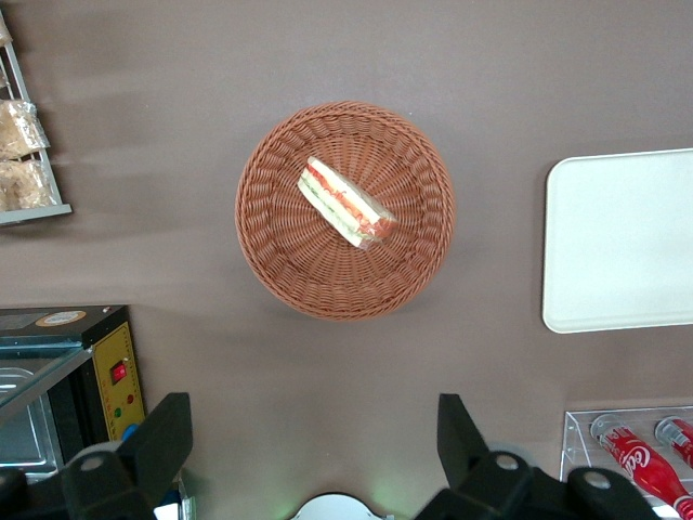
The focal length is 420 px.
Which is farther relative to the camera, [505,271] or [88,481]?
[505,271]

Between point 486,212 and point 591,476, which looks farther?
point 486,212

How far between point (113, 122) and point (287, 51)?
0.265m

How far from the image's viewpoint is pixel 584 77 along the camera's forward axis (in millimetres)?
568

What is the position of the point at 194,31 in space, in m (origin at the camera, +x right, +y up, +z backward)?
(-0.207, 0.313, -0.558)

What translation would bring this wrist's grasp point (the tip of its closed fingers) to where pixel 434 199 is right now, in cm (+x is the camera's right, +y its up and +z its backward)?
(12.7, 14.1, -40.3)

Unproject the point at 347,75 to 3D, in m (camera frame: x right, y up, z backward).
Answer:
(-0.003, 0.259, -0.570)

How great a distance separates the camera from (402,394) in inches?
26.98

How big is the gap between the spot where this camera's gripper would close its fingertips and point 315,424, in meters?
0.577

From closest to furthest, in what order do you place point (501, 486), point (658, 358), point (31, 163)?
point (501, 486) < point (31, 163) < point (658, 358)

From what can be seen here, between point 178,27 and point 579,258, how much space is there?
655mm

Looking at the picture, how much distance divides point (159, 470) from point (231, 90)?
1.817ft

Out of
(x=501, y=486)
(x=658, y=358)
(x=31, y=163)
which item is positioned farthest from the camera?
(x=658, y=358)

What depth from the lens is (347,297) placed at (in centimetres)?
61.6

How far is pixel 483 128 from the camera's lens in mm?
585

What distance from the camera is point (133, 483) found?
107mm

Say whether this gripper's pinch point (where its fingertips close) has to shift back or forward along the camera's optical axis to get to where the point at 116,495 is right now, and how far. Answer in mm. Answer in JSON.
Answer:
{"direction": "back", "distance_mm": 75}

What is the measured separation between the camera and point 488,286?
0.640 metres

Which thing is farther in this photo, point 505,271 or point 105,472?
point 505,271

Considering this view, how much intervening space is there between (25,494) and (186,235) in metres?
0.559

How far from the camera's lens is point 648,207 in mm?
607

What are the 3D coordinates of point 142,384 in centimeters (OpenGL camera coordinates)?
(-33.8, -19.3, -68.2)

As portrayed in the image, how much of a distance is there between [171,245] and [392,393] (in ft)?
1.368

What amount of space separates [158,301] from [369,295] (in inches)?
12.90

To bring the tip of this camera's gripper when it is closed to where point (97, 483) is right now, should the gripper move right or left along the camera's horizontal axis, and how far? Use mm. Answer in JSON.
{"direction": "left", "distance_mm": 46}

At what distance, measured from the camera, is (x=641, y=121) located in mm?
581

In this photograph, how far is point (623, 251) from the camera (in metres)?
0.623
